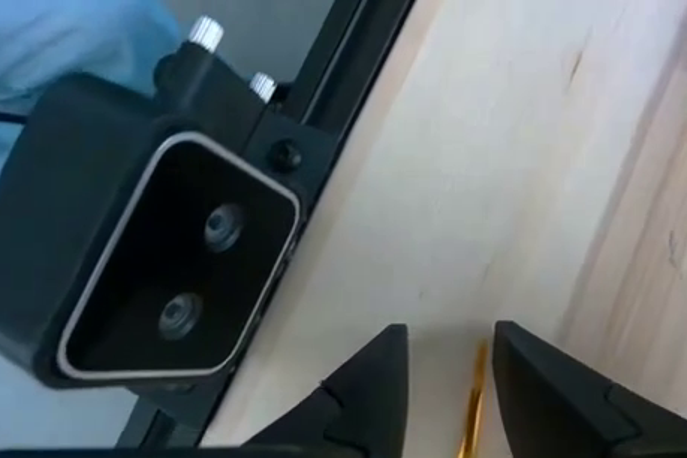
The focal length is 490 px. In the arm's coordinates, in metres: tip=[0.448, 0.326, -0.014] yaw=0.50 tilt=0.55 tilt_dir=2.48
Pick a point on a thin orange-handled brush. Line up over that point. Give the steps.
Thin orange-handled brush: at (470, 434)
Going straight down, the gripper lands at: (461, 350)
Offset right in the picture: about 0.002 m
Offset up in the picture: about -0.017 m
Picture right, in the arm's axes = (cos(yaw), sin(yaw)) = (cos(0.50), sin(0.50)) = (0.878, 0.479)
Picture up, in the arm's axes = (-sin(yaw), cos(yaw)) = (-0.479, 0.878)
Move = offset right * picture right + offset up * picture up = 0.002 * (0.878, 0.479) + (-0.017) * (-0.479, 0.878) = (0.010, -0.014) m
Target = tip + move = (0.448, 0.326) + (0.010, -0.014) = (0.458, 0.312) m
Length of the move = sqrt(0.010^2 + (-0.014)^2) = 0.017 m
Lined up before the move (within 0.02 m)? 0.017 < 0.02, so yes
